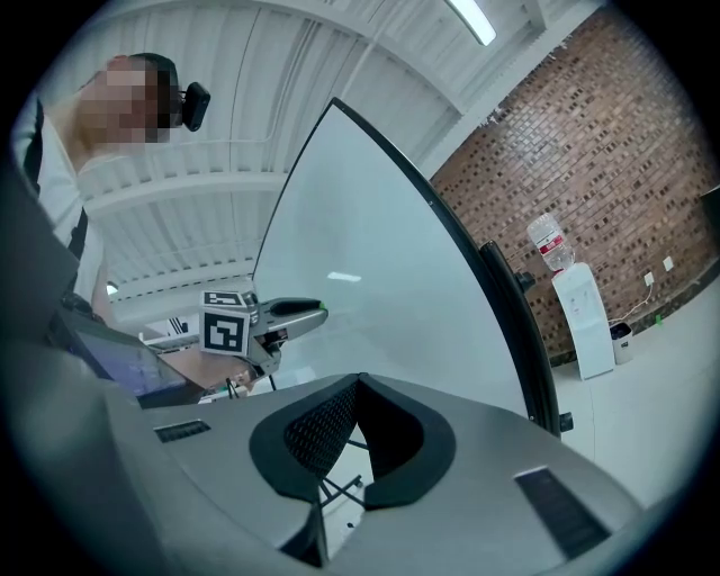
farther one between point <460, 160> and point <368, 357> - Point <460, 160>.
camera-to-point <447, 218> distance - 23.0 centimeters.
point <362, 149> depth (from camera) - 32.9 centimeters.
